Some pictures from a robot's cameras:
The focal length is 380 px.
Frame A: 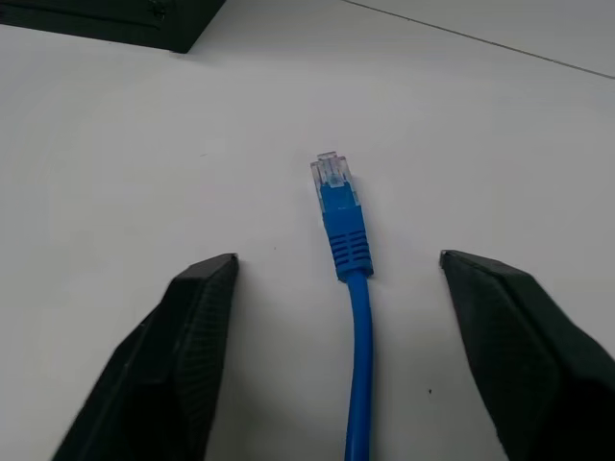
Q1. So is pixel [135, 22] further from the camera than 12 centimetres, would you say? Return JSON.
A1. {"result": true}

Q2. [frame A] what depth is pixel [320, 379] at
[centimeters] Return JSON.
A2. {"result_cm": 9.0}

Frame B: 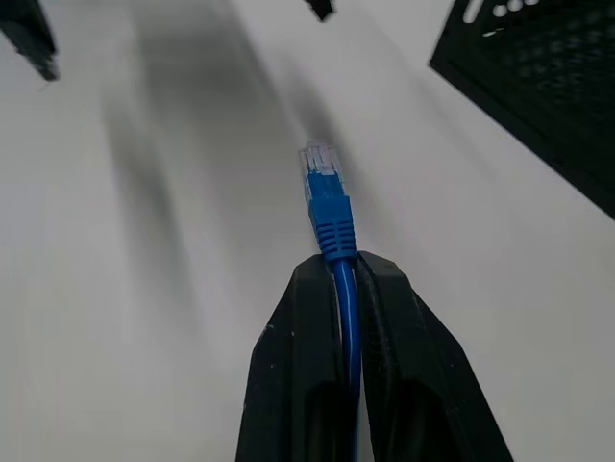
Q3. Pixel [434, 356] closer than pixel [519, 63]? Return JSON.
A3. {"result": true}

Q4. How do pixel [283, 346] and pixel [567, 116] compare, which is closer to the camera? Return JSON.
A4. {"result": "pixel [283, 346]"}

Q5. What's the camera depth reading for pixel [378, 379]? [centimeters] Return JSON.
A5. {"result_cm": 6.4}

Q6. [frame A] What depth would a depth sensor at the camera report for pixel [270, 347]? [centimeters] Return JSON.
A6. {"result_cm": 9.4}

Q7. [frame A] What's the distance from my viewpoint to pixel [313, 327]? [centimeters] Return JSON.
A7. {"result_cm": 9.7}

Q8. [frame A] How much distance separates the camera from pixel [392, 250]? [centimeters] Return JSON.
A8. {"result_cm": 11.1}

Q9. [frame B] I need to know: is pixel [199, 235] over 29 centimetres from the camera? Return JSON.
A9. {"result": false}

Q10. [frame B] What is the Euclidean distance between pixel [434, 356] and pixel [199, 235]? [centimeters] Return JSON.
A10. {"result_cm": 11.0}

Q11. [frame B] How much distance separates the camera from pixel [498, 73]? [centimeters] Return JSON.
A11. {"result_cm": 19.2}

